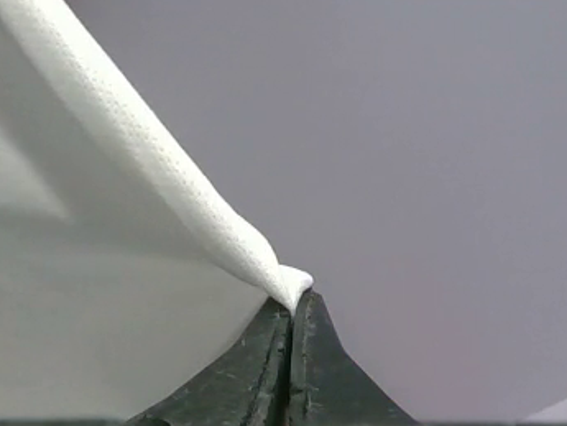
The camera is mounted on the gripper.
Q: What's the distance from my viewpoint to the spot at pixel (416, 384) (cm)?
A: 91.8 cm
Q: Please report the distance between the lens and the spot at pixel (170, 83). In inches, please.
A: 37.0 in
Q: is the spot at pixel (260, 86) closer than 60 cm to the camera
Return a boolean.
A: false
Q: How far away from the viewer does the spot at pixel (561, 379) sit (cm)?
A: 81.0 cm
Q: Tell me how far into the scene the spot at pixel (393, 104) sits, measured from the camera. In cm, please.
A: 79.4 cm
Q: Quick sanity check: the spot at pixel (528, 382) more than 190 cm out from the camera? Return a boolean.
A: false
